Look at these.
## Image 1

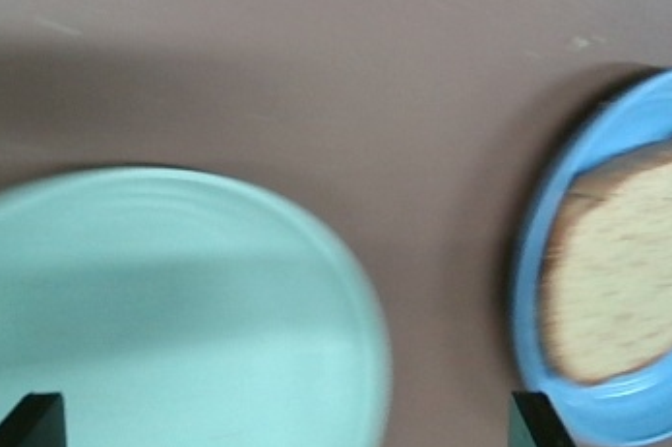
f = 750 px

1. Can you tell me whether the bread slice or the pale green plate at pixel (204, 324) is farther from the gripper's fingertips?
The bread slice
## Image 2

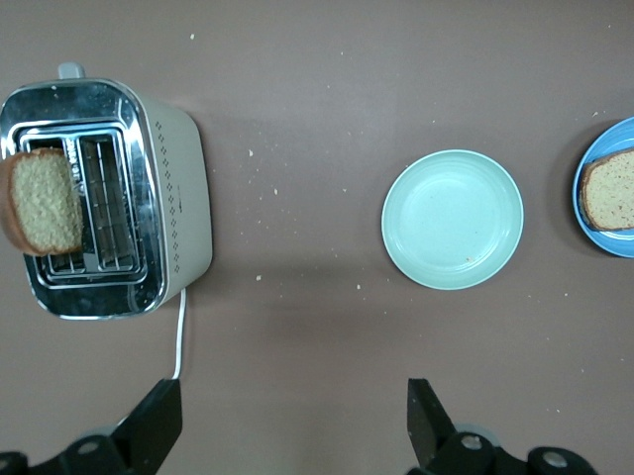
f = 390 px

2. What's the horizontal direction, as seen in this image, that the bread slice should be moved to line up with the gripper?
Right
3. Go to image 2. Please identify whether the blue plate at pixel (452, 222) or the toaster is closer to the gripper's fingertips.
The toaster
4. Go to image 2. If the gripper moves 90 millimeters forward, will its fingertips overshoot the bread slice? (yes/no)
No
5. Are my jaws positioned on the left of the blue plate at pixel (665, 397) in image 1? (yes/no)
Yes
